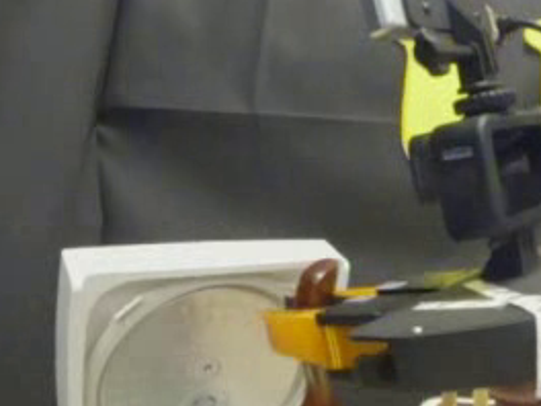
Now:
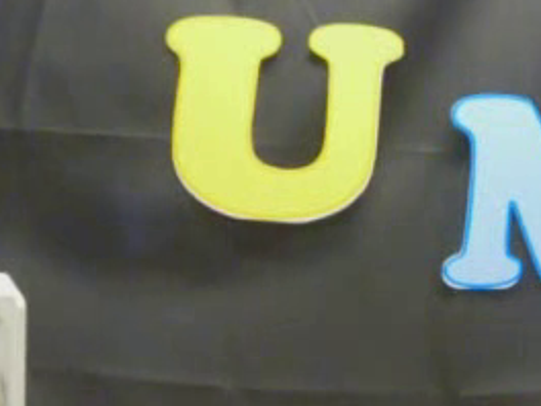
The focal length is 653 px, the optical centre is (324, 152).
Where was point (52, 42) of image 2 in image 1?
[280, 33]
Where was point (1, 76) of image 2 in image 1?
[230, 65]
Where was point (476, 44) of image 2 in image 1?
out of view
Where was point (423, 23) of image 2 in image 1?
out of view
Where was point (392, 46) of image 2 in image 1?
out of view
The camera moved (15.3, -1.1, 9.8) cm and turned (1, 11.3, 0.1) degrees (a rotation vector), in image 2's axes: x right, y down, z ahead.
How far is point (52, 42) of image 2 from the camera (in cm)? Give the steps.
In image 1: (280, 33)
Lens distortion: too large to triangulate
Depth ≈ 101.5 cm
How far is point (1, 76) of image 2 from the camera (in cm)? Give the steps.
In image 1: (230, 65)
Lens distortion: too large to triangulate
Depth ≈ 100.0 cm
